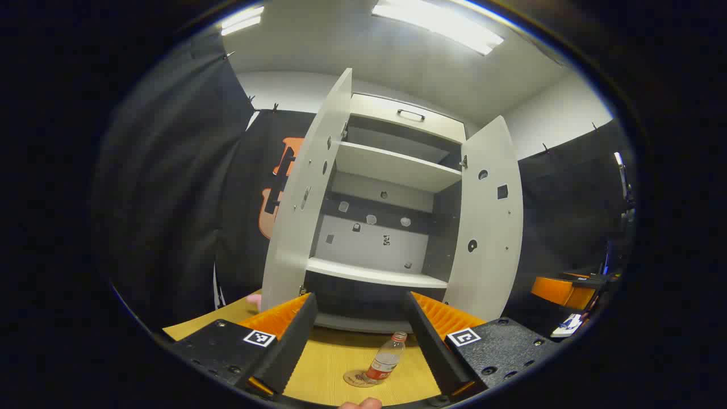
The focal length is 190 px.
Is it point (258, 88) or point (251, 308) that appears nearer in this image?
point (251, 308)

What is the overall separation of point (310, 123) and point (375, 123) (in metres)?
0.596

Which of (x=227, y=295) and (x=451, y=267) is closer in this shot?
(x=451, y=267)

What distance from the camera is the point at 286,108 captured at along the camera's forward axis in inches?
46.28

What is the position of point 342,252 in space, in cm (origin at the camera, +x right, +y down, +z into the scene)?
(-8.6, 22.2, 76.6)

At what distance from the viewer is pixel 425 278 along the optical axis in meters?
0.607

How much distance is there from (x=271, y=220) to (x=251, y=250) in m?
0.255

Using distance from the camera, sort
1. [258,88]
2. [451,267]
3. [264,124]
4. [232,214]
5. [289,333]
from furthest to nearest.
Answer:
[258,88] → [264,124] → [232,214] → [451,267] → [289,333]

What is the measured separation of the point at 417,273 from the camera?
0.777 metres

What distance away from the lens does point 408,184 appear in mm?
813

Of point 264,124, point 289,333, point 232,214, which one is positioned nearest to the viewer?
point 289,333

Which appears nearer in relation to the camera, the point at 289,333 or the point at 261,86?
the point at 289,333

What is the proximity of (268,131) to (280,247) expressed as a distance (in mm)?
1092

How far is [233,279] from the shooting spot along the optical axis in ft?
2.542

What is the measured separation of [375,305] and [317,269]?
0.442 meters

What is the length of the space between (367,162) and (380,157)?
75 mm

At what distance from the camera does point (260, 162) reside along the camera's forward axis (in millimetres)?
952

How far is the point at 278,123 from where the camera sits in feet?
3.300

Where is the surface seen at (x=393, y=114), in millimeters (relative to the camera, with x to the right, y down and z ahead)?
(122, -411, 614)

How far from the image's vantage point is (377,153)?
593 mm

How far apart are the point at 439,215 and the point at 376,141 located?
1.526 feet

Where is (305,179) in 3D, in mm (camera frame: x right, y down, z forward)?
(-103, -58, 314)

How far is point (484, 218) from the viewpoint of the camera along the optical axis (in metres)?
0.426
